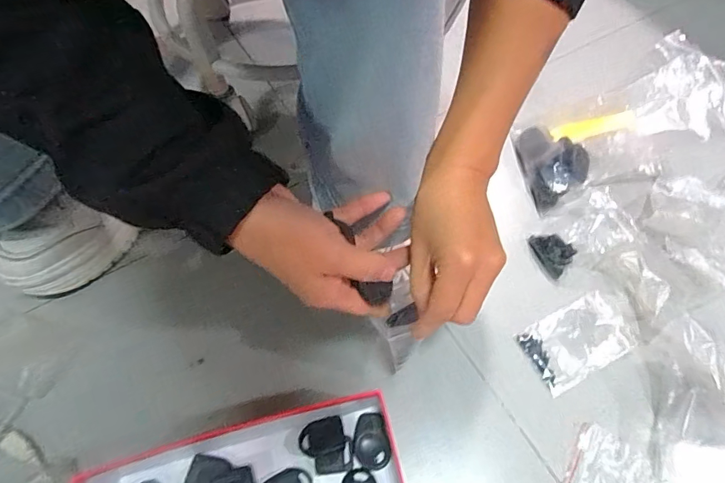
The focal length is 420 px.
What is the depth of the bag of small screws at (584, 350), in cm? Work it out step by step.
Edge pixels: (534, 368), (629, 310)
Real span ≈ 11.2 cm
Apparent span = √((629 − 534)² + (368 − 310)²) = 111 px
Distance from the camera = focal length × real span ÷ apparent span = 420 × 11.2 ÷ 111 = 42.4 cm
